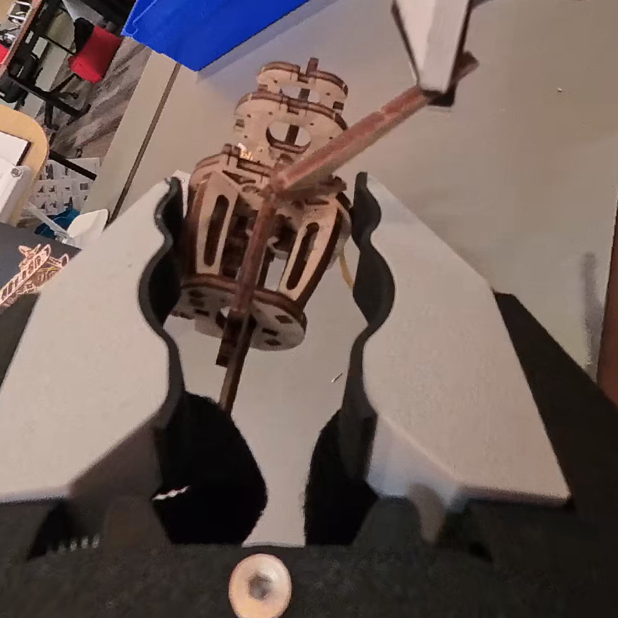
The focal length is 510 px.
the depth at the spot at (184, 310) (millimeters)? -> The spot at (184, 310) sits about 122 mm away.
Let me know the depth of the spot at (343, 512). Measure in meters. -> 0.262 m.
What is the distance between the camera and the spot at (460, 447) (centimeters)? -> Maybe 7.3 cm.
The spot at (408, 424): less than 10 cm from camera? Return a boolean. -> True
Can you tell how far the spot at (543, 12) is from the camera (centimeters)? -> Maybe 26.5 cm.
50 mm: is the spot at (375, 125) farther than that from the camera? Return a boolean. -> True
